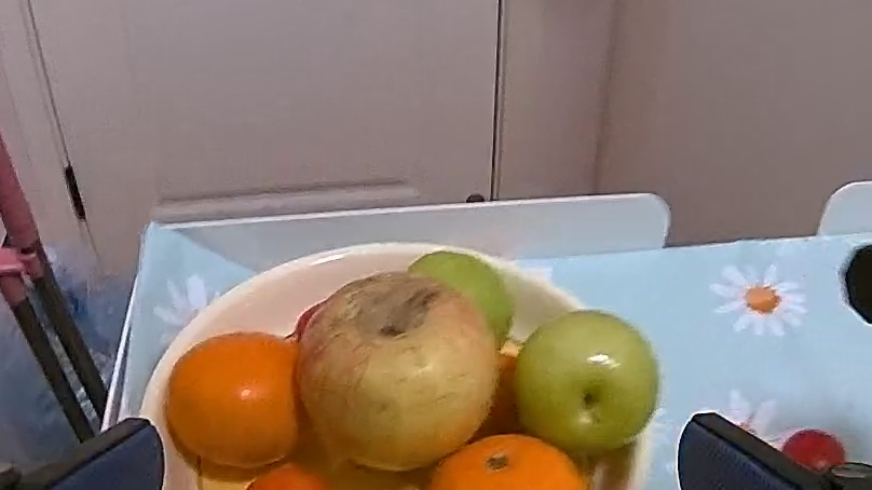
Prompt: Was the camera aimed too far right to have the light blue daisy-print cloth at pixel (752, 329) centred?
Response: No

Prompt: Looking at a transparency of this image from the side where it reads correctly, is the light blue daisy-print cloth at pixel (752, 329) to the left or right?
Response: Right

